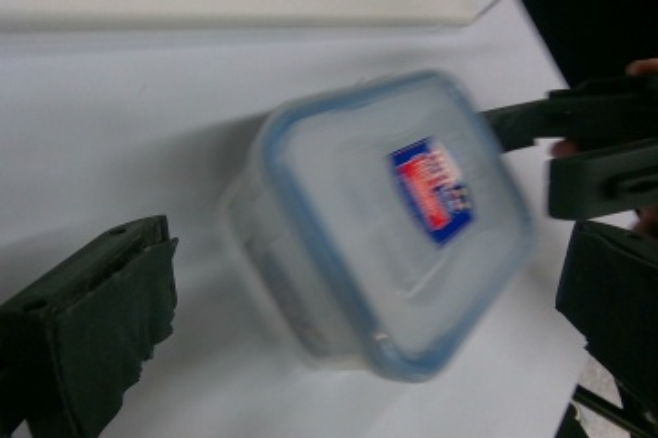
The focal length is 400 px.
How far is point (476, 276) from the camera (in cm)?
14.5
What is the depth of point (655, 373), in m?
0.07
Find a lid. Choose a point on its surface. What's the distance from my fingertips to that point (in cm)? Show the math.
Where the fingertips would meet: pixel (362, 245), depth ≈ 11.4 cm
Lid: pixel (386, 176), depth ≈ 13.5 cm
Ahead = object depth - fingertip depth = 13.5 - 11.4 = 2.1 cm
Right of the fingertips ≈ 1.0 cm
Down from the fingertips ≈ -2.2 cm
Total distance = √(ahead² + right² + down²) = √(2.1² + 1.0² + (-2.2)²) = 3.2 cm
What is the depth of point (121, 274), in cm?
6.8
